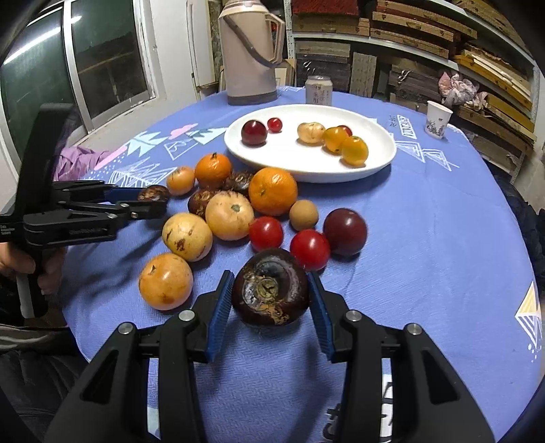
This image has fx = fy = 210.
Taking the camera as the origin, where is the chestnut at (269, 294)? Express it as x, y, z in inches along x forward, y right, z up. 4.0, 0.0, -1.4
